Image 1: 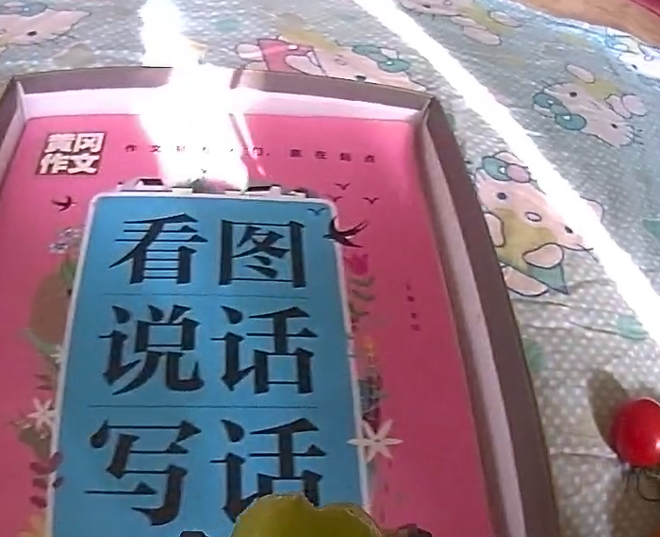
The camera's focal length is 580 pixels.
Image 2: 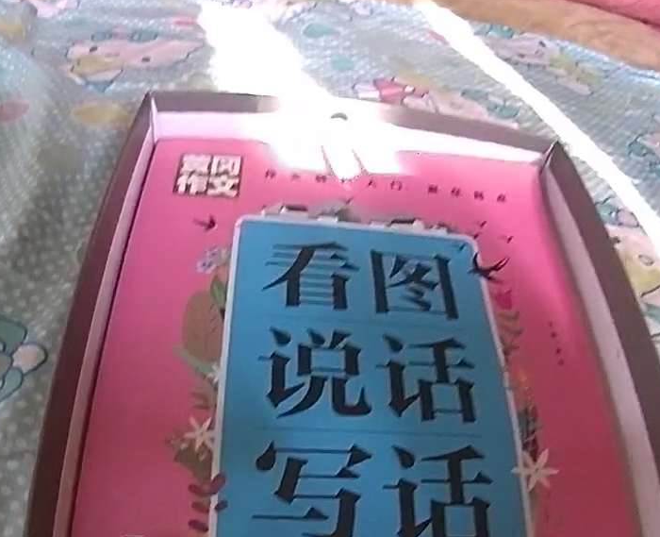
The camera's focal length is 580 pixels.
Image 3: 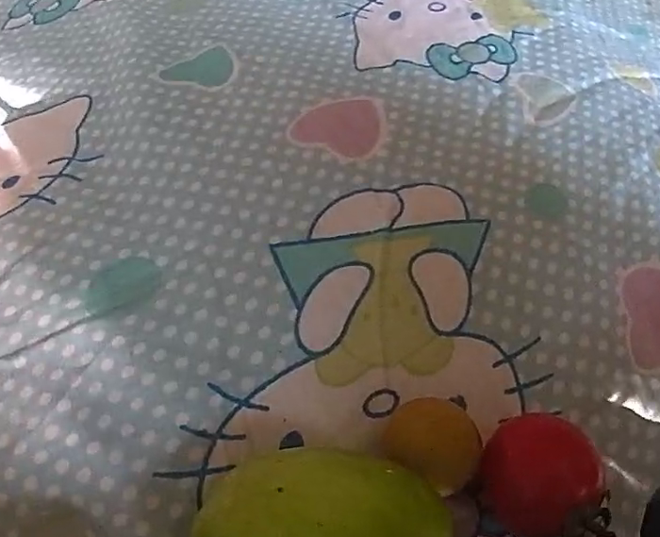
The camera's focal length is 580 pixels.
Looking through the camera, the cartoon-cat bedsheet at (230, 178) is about 178 mm away.
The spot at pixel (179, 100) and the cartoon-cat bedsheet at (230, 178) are 46 mm apart.
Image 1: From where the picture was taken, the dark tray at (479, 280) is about 244 mm away.
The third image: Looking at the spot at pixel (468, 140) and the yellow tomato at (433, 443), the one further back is the spot at pixel (468, 140).
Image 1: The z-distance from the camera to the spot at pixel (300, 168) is 286 mm.
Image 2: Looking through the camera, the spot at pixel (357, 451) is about 194 mm away.
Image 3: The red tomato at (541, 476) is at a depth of 114 mm.
